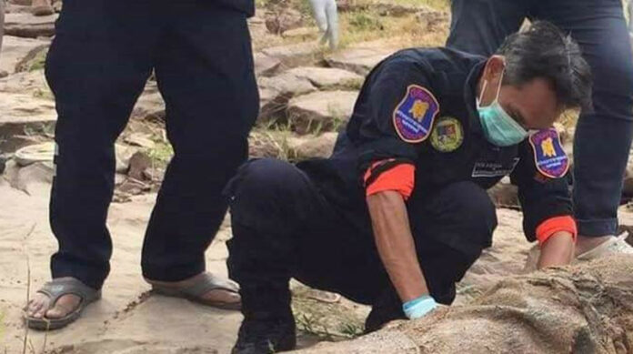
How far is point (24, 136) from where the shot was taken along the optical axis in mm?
6426

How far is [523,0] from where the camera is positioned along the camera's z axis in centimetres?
412

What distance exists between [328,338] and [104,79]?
0.91 meters

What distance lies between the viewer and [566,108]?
317cm

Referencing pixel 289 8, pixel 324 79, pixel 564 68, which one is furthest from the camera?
pixel 289 8

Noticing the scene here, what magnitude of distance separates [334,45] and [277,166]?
589cm

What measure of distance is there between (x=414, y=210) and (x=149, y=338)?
0.81 m

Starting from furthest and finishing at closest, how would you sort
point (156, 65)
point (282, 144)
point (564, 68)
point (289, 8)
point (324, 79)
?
1. point (289, 8)
2. point (324, 79)
3. point (282, 144)
4. point (156, 65)
5. point (564, 68)

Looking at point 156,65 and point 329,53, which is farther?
point 329,53

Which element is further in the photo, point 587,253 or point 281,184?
point 587,253

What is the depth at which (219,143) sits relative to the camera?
12.2ft

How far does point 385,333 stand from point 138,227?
2.56 metres

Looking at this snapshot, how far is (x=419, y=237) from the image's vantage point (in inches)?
133

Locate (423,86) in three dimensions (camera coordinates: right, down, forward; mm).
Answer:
(254, -214, 3268)

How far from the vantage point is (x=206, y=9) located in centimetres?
367

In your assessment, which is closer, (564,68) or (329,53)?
(564,68)

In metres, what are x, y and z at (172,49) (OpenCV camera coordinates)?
(-0.39, -0.34, 3.70)

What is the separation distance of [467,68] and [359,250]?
0.54m

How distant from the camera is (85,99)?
142 inches

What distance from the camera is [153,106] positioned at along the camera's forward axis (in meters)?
7.32

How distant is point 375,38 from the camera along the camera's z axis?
10016mm

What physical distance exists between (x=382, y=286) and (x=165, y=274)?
714 mm

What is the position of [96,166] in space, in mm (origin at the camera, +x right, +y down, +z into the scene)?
(-590, -29, 3688)
